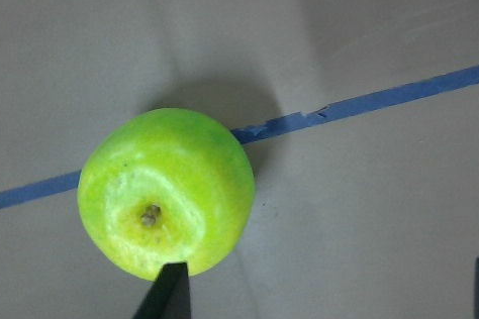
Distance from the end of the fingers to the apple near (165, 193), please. 8.7cm
